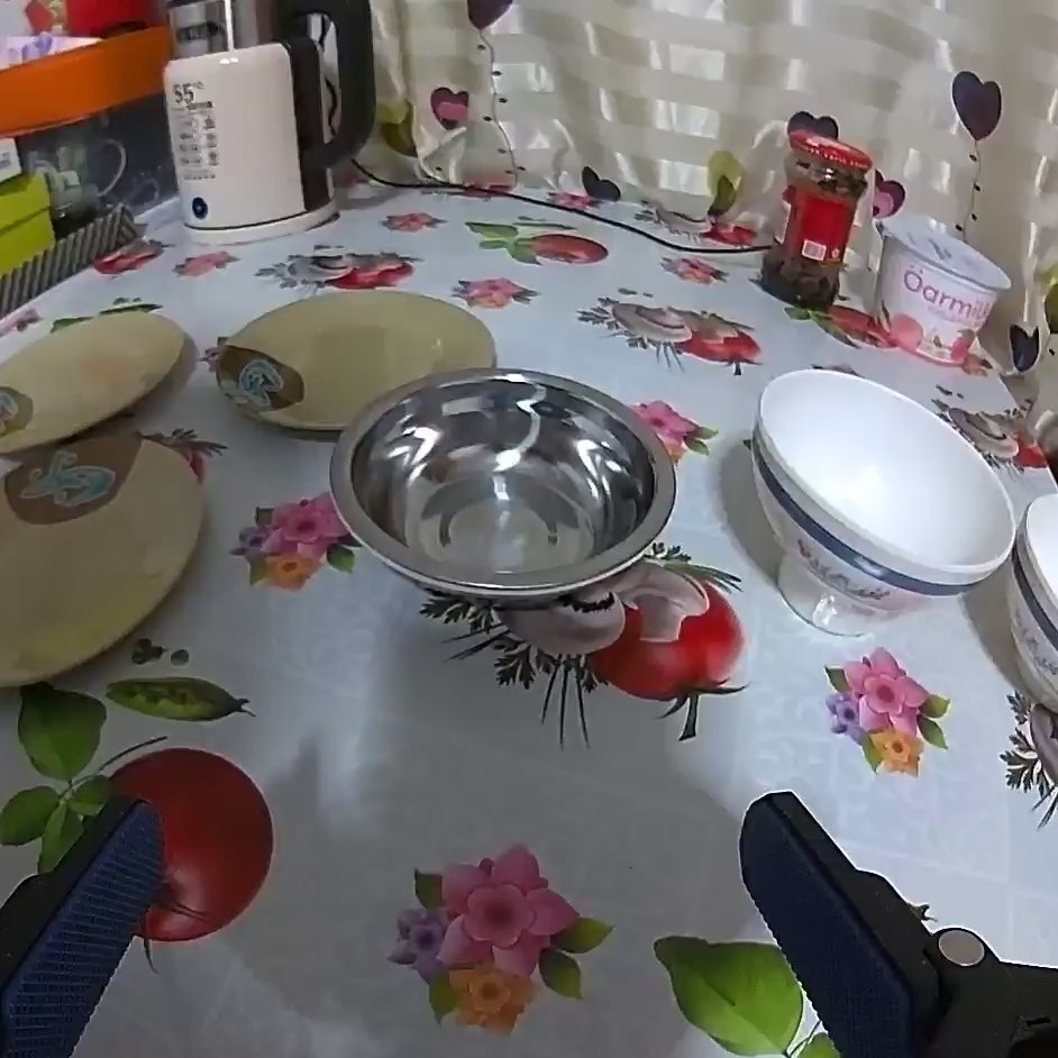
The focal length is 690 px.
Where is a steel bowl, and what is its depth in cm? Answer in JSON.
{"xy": [504, 482], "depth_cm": 30.1}
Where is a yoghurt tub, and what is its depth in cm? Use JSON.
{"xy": [938, 293], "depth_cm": 37.1}
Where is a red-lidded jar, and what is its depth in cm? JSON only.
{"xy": [815, 221], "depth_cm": 39.6}
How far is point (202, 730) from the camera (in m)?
0.225
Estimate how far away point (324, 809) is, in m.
0.207
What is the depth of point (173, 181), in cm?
64.9
